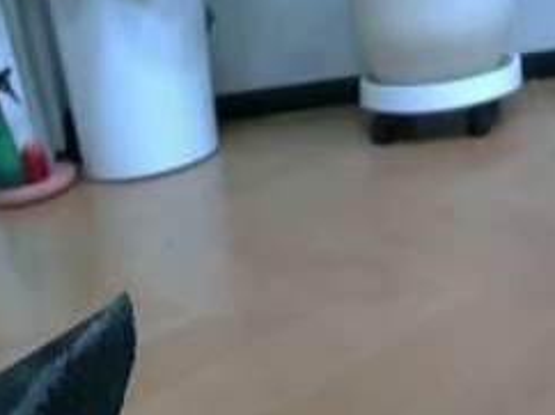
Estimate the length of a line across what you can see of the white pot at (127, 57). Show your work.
Real size ≈ 34.7 cm
Endpoints: (62, 66), (208, 48)
Size in the image = √((208 - 62)² + (66 - 48)²) = 147 px
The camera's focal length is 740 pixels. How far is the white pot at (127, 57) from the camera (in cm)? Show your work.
Distance = focal length · real size / size in the image = 740 · 34.7 / 147 = 174.7 cm
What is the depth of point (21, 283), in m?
1.328
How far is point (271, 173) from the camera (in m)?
1.716
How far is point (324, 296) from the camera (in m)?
1.101
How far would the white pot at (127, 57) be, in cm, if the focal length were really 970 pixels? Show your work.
Distance = focal length · real size / size in the image = 970 · 34.7 / 147 = 229.0 cm
